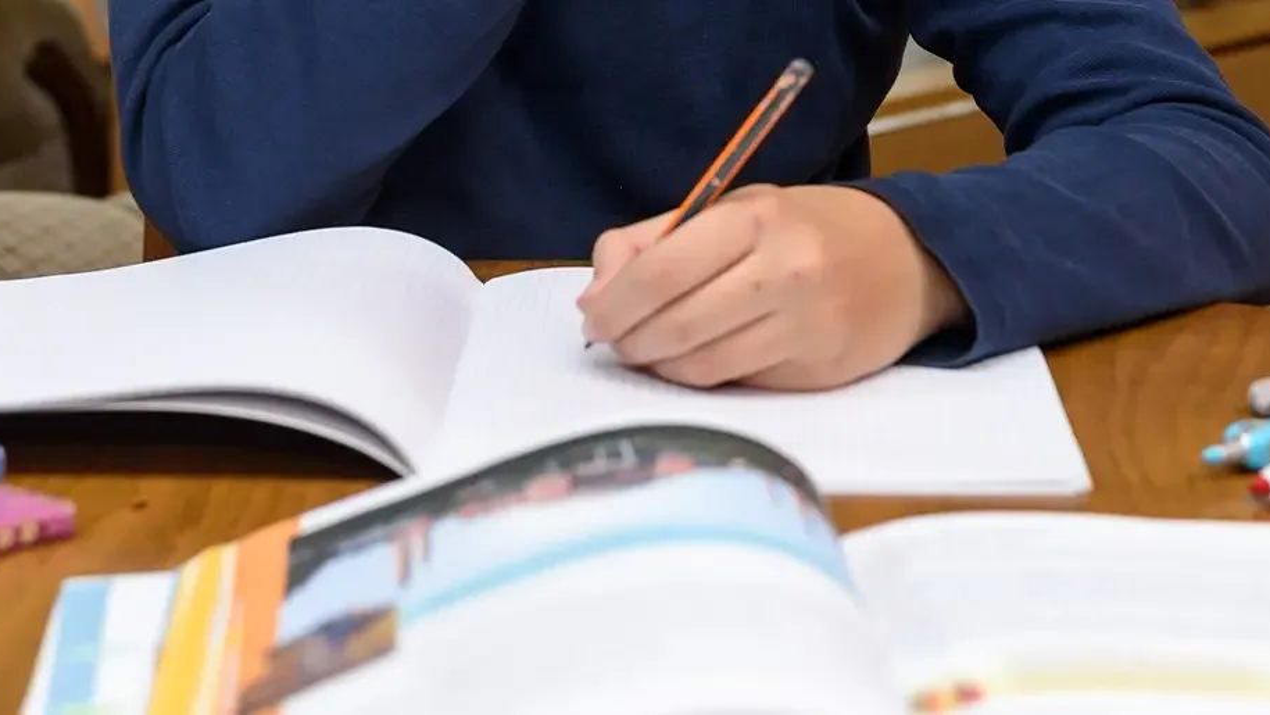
additional distance pixel 436,6 beyond the open notebook near 421,367	0.25 m
additional distance pixel 729,40 beyond pixel 1161,247	0.27 m
additional distance pixel 351,17 beyond the orange pencil near 740,145	0.21 m
est. distance the orange pencil near 740,145 to pixel 1161,247	0.18 m
